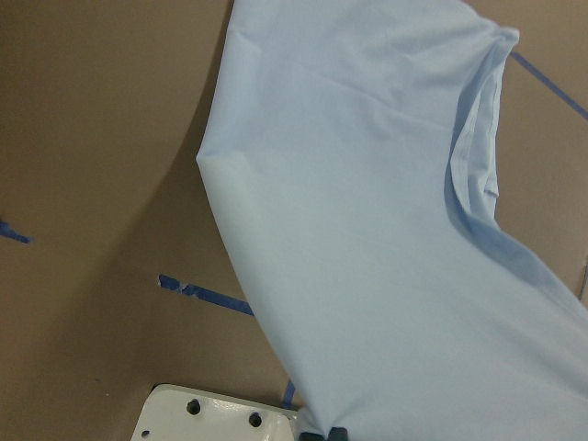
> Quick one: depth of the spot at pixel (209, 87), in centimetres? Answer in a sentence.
From where the picture was taken, the spot at pixel (209, 87) is about 38.5 cm away.
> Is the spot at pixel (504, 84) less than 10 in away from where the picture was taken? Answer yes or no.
no
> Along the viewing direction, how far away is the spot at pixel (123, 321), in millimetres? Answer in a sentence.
Looking through the camera, the spot at pixel (123, 321) is about 361 mm away.
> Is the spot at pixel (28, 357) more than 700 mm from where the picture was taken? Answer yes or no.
no
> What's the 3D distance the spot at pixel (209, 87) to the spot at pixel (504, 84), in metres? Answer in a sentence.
The distance separating the spot at pixel (209, 87) and the spot at pixel (504, 84) is roughly 0.373 m.
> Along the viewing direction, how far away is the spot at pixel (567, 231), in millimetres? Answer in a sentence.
In this image, the depth of the spot at pixel (567, 231) is roughly 595 mm.
